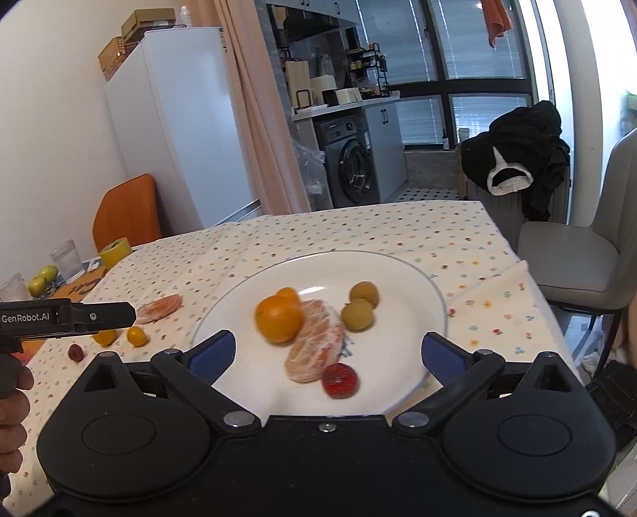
Q1. Quick one: is the red fruit located at x=340, y=380 under 6 cm wide? Format: JSON
A1. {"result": true}

